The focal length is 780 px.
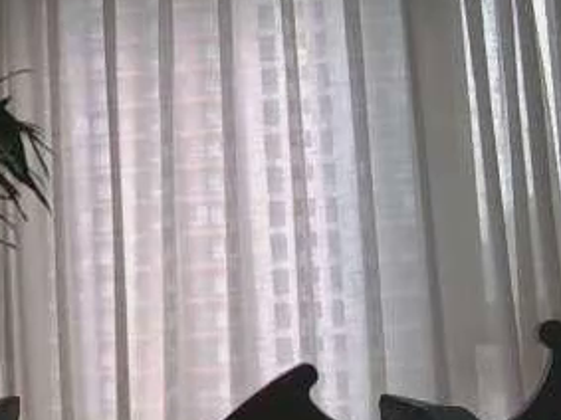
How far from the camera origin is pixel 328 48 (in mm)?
2453

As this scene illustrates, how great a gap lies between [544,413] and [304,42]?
4.198ft

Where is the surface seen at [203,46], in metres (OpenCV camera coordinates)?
(-0.246, -0.513, 2.449)

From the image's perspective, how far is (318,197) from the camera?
2392 mm

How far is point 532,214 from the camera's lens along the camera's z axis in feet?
7.88

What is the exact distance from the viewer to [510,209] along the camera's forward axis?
240.2 centimetres

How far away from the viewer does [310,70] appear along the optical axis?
2.44 m

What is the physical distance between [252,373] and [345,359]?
275mm

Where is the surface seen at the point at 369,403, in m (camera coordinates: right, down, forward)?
(0.250, 0.556, 2.289)

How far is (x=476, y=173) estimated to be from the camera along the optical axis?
2.41 meters

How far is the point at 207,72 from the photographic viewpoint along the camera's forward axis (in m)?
2.44

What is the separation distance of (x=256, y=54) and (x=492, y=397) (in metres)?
1.23

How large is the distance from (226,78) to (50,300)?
881 mm

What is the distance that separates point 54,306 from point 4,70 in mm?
775

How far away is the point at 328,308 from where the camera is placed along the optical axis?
2350 millimetres

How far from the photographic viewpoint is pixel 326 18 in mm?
2466

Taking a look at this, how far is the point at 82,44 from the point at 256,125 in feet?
2.04

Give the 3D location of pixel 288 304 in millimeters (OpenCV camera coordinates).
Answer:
(18, 280, 2349)
